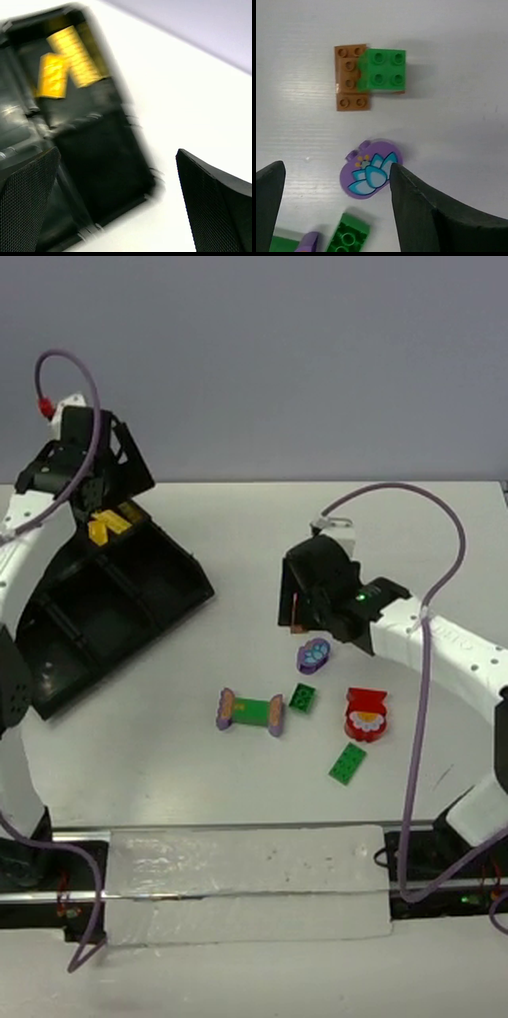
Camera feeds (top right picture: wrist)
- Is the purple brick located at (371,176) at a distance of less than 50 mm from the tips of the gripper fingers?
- No
